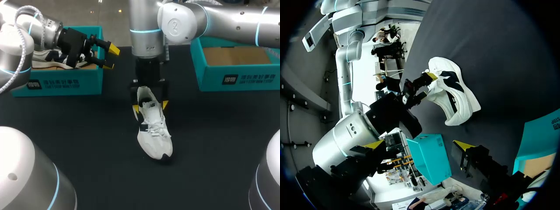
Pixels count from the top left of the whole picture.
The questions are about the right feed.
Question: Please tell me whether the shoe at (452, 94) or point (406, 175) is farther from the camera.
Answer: Point (406, 175), I'd say.

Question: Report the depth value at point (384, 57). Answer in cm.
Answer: Estimated at 302.8 centimetres.

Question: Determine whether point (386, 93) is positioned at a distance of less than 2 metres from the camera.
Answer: nope

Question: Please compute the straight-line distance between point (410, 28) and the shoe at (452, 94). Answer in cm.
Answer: I'd say 311.9 centimetres.

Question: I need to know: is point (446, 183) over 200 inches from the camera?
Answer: nope

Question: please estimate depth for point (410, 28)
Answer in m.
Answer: Its depth is about 2.134 metres.

